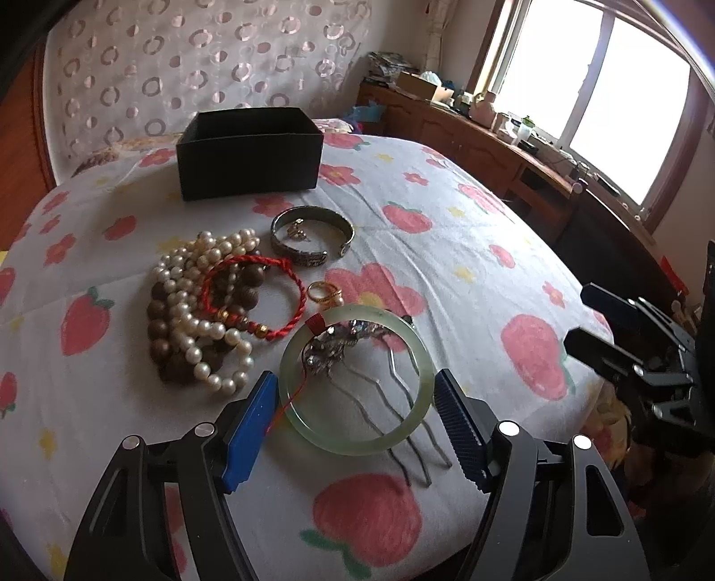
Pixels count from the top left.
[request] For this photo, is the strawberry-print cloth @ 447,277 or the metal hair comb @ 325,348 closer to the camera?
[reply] the metal hair comb
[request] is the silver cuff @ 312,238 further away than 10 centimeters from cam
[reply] yes
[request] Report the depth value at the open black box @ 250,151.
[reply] approximately 19 centimeters
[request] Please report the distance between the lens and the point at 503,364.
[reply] approximately 16 centimeters
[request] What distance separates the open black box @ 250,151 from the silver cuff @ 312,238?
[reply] approximately 9 centimeters
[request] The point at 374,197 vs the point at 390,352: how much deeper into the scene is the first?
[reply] approximately 11 centimeters
